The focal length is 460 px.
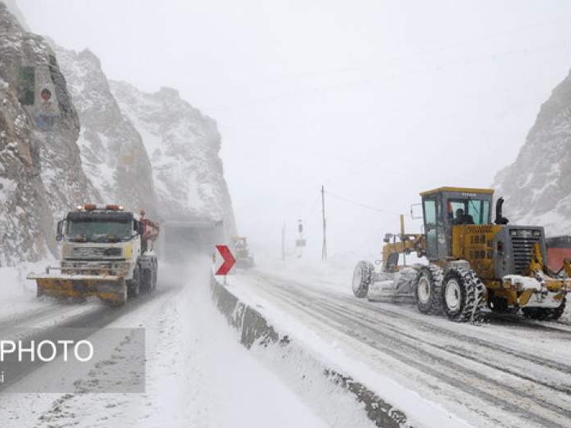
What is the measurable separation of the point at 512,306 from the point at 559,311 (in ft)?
3.56

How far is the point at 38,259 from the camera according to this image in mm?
19635

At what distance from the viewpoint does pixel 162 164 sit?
75144 mm

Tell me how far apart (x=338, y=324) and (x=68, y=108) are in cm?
2948

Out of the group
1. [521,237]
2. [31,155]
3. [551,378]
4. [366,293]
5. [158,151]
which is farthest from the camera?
[158,151]

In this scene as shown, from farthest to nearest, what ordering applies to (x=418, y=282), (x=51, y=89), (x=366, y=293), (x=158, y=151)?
1. (x=158, y=151)
2. (x=51, y=89)
3. (x=366, y=293)
4. (x=418, y=282)

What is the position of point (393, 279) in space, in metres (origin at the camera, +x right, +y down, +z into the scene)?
(3.11, 1.89, 13.55)

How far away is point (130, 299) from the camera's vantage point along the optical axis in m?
14.0

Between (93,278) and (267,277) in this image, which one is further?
(267,277)

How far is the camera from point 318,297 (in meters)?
14.5

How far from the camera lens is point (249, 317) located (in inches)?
288

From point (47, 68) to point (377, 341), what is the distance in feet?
90.7

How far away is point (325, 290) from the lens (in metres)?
17.5

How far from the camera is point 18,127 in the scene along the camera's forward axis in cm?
2145

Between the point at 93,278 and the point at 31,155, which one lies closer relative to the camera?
the point at 93,278

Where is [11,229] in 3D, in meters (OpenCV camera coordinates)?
(-10.99, 0.62, 17.97)

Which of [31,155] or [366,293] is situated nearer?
[366,293]

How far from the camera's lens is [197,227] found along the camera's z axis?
35063 mm

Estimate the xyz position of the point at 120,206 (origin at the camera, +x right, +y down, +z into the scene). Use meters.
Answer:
(-5.43, -0.24, 14.90)

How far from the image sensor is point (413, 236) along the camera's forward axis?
1417cm

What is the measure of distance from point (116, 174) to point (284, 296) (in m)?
42.3

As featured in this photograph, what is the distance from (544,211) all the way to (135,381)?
58006mm

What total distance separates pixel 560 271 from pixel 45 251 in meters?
20.0
